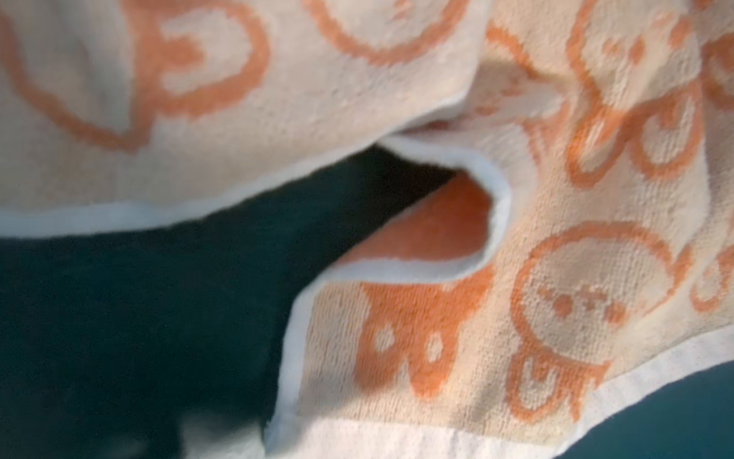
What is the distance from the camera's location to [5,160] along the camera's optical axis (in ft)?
0.244

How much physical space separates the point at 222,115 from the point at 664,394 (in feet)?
0.737

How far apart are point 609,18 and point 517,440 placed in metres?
0.122

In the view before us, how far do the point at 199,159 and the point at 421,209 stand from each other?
58 millimetres

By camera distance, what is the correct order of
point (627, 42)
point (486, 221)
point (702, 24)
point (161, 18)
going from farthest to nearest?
point (702, 24)
point (627, 42)
point (486, 221)
point (161, 18)

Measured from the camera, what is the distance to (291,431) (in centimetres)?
10.0

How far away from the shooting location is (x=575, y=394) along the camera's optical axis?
0.412ft

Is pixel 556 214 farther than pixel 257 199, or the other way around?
pixel 556 214

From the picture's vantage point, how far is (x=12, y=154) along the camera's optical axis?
0.075m

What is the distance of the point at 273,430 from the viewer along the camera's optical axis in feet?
0.333

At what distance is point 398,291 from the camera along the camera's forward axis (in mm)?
107

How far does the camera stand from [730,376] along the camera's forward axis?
20.6 cm

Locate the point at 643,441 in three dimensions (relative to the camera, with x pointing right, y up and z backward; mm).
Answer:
(134, -96, -183)

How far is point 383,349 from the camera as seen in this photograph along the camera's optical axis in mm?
106

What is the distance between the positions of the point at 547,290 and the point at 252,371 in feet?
0.312

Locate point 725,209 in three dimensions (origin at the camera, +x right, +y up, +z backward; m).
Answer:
(0.131, 0.006, -0.150)

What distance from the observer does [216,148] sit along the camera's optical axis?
0.084 m

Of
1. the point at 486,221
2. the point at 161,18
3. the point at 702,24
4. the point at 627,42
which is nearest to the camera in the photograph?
the point at 161,18

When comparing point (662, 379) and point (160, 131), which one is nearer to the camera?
point (160, 131)

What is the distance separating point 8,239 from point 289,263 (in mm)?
64

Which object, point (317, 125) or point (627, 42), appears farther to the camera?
point (627, 42)

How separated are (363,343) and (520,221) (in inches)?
2.31

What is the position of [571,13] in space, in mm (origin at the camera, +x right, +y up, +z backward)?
(56, 55, -117)
